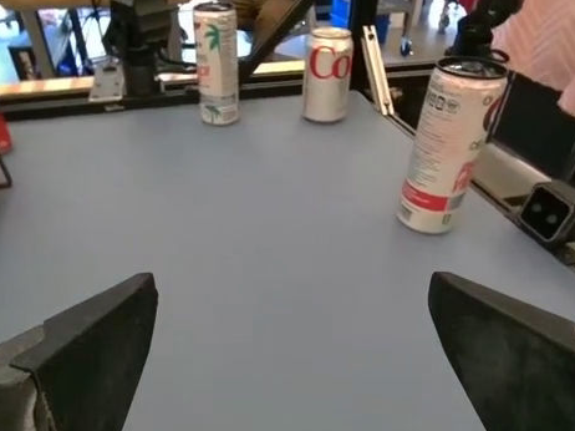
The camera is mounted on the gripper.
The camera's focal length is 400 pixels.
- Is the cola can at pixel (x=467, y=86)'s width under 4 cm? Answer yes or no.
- no
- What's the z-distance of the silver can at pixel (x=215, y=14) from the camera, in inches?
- roughly 21.1 in
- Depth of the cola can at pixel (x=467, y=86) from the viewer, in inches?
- roughly 13.0 in
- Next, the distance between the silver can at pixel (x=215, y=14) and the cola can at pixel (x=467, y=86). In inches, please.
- roughly 13.8 in
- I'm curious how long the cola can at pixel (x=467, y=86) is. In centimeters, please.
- roughly 17.1 cm
